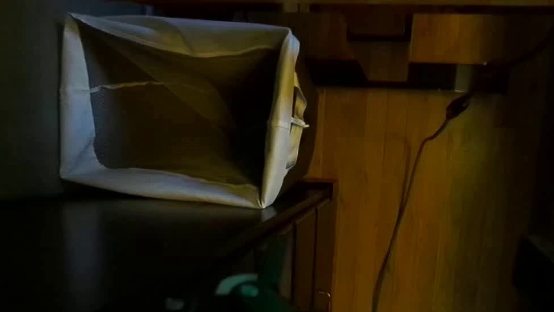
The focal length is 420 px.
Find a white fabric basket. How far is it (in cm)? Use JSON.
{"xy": [276, 131], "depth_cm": 77.0}
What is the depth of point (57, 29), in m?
0.797
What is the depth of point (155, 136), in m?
1.006
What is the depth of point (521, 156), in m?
1.203
